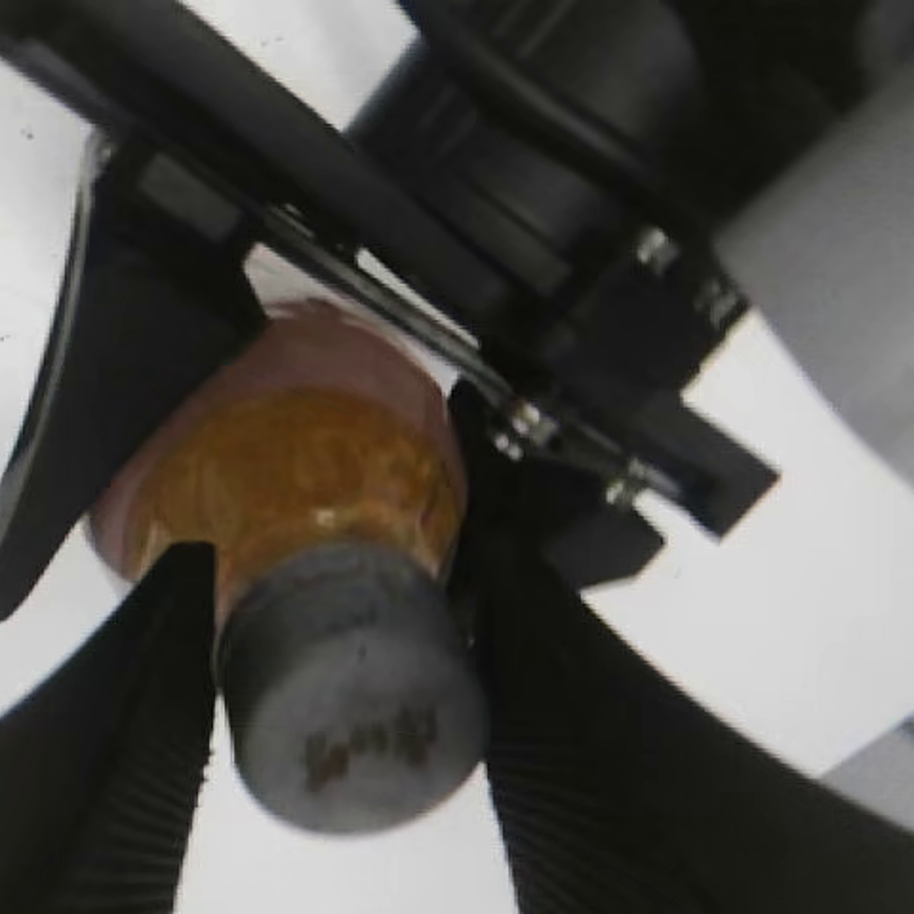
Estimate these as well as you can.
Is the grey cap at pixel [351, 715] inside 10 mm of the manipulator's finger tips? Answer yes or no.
no

